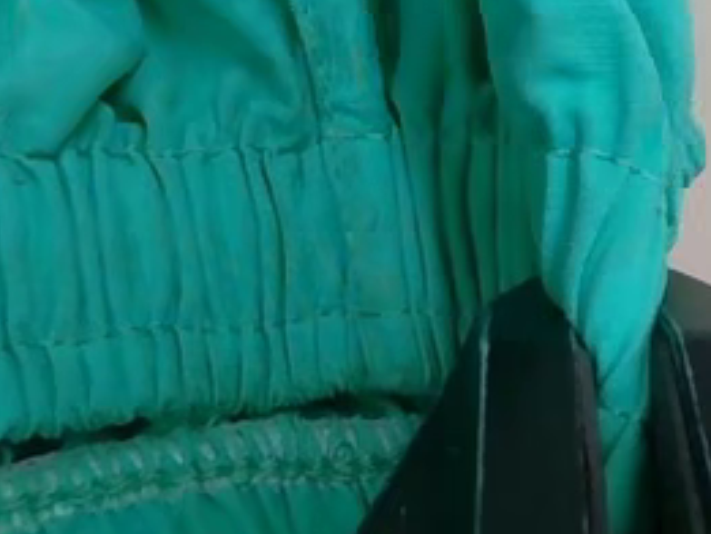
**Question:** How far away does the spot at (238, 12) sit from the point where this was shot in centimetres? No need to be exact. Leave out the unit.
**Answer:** 10

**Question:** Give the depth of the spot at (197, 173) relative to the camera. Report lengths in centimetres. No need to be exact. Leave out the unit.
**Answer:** 10

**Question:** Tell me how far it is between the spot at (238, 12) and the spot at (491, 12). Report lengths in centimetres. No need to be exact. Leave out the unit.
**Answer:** 3

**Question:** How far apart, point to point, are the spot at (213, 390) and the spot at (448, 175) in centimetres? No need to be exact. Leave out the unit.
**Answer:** 3

